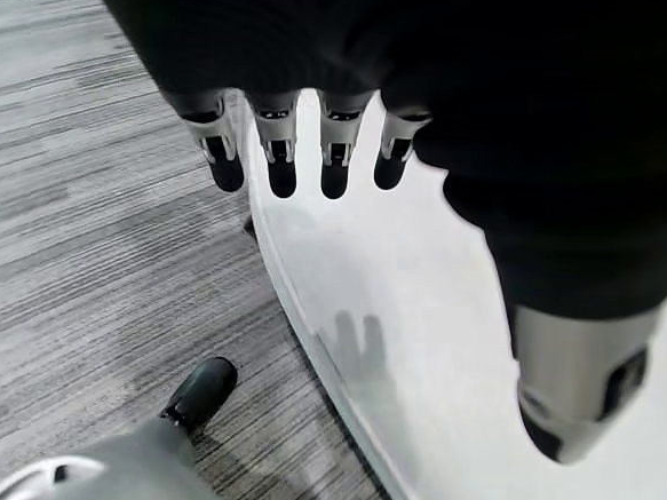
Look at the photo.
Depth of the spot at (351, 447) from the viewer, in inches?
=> approximately 23 in
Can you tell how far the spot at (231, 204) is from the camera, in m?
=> approximately 0.72 m
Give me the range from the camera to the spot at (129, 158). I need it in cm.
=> approximately 73 cm
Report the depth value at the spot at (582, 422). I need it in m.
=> approximately 0.07 m
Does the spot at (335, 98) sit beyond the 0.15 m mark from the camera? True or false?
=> false
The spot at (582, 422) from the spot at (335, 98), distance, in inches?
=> approximately 4 in
